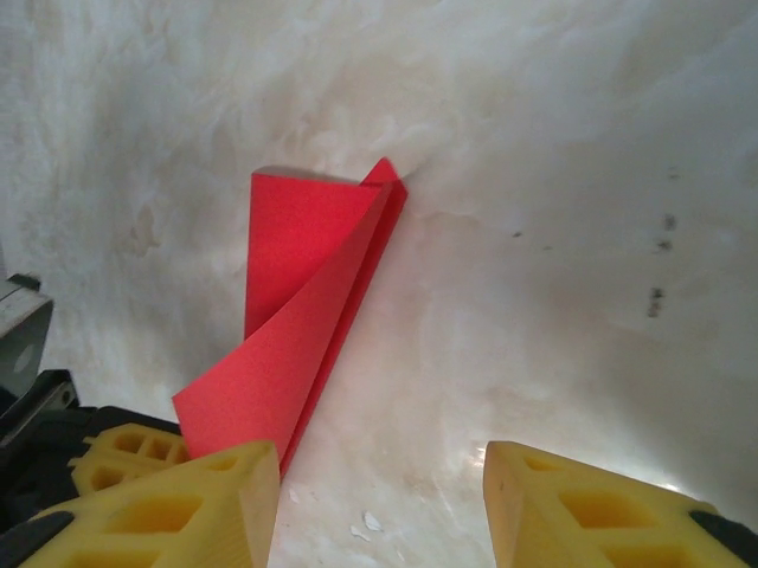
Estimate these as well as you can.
[request] hmm, the red paper at (320, 233)... left of my hand or right?
(A) left
(B) right
[reply] A
[request] What's the forward offset of the red paper at (320, 233) from the fingertips along the tool axis?
(A) 8.5 centimetres
(B) 16.0 centimetres
[reply] A
